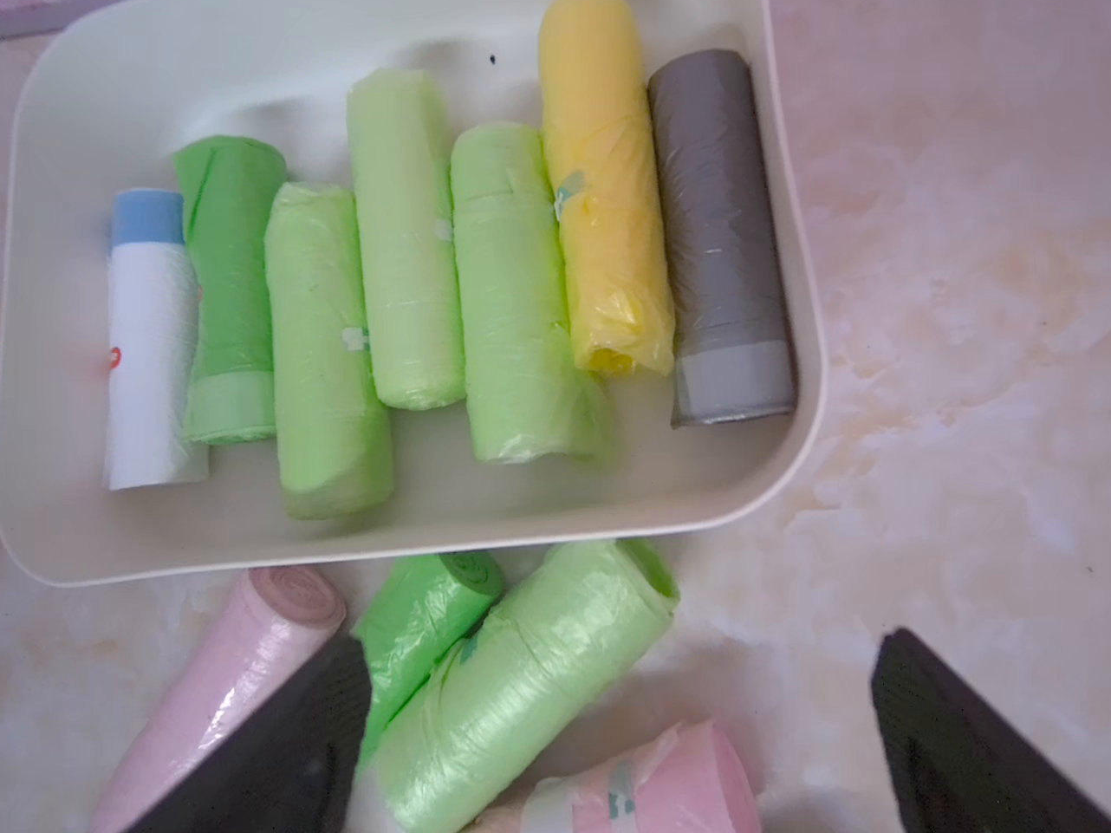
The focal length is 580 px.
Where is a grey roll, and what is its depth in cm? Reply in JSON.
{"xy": [723, 235], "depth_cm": 23.8}
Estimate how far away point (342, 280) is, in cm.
27.7
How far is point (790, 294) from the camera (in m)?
0.228
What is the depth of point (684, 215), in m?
0.244
